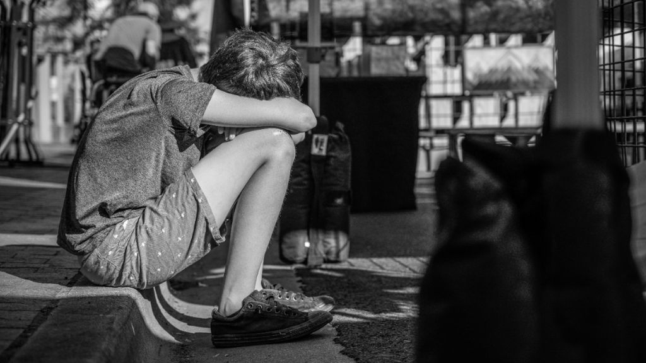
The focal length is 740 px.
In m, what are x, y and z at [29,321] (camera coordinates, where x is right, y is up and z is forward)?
(-0.82, -0.39, 2.07)

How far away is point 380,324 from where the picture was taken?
111 inches

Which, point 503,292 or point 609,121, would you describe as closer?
point 503,292

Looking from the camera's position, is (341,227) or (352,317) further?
(341,227)

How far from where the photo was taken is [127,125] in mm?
2494

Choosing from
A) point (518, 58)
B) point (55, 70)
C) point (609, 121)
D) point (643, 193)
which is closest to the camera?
point (643, 193)

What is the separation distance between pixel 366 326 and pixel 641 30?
154cm

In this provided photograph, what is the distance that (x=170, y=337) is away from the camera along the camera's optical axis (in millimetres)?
2748

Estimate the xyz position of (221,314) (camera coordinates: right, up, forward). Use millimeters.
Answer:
(-357, -465, 2592)

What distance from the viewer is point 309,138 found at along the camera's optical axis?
13.3ft

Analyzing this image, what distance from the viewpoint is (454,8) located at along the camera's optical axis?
6004 millimetres

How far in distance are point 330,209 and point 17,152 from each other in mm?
6137

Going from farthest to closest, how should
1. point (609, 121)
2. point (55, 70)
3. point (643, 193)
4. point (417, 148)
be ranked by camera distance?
1. point (55, 70)
2. point (417, 148)
3. point (609, 121)
4. point (643, 193)

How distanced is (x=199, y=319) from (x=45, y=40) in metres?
21.7

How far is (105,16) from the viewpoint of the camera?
76.2 feet

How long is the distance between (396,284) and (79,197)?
1660mm

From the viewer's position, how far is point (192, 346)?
270 cm

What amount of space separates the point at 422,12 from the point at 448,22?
0.24 metres

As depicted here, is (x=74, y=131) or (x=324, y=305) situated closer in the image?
(x=324, y=305)

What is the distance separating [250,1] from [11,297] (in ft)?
13.3

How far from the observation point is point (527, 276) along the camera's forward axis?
4.21 ft

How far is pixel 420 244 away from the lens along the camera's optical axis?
4566 mm

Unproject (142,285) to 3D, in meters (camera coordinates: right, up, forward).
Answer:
(-0.61, -0.35, 2.51)
